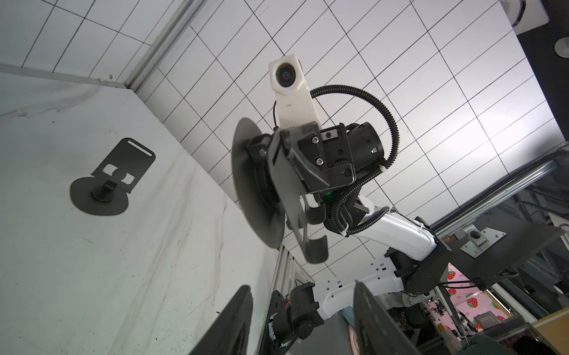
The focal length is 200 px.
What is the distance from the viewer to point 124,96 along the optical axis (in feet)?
1.885

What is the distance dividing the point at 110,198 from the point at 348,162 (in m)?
0.443

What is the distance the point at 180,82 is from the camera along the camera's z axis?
0.645m

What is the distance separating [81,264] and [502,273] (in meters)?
0.883

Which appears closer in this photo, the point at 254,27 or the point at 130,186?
the point at 130,186

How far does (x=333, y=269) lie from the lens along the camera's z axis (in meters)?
0.786

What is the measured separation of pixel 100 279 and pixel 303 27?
0.693 meters

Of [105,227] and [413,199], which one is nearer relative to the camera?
[105,227]

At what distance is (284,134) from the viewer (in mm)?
144

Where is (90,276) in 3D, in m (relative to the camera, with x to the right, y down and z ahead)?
(-0.302, 0.136, 0.295)

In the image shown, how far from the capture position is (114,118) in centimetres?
50.0

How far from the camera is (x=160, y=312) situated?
33.8cm

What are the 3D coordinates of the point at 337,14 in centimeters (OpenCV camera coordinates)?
(11.9, -43.1, 55.9)

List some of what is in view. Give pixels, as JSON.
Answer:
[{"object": "opened stand", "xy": [107, 181]}]

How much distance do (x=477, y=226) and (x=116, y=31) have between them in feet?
3.861

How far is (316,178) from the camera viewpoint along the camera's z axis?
17.8 centimetres

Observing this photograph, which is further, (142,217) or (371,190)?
(371,190)

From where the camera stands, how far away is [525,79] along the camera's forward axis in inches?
22.03
